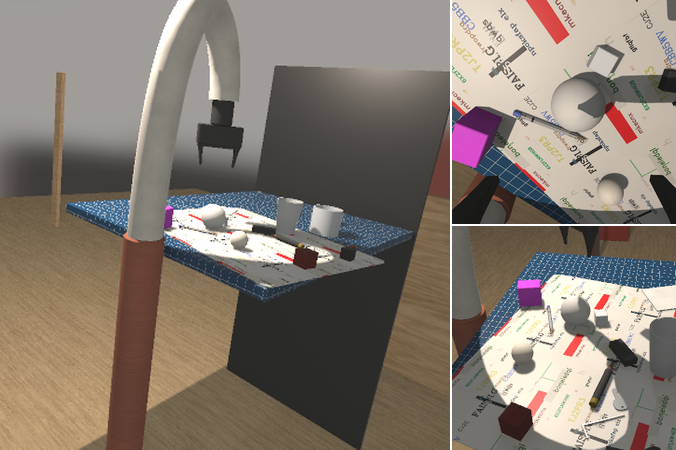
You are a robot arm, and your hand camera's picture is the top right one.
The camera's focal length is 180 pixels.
[INFO] the block at (602, 61) offset from the gripper tips along pointing direction (inches): 5.6
[INFO] lateral and vertical TCP move to the ball at (578, 104) (inches): right by 0.2 / up by 0.0
[INFO] shift to point the jaws at the block at (602, 61) (inches): right by 1.3 / up by 1.5
[INFO] the pencil at (547, 125) left/right from fingers (inches): left by 1.5
[INFO] the ball at (578, 104) depth along approach from the gripper tips (inches): 4.1
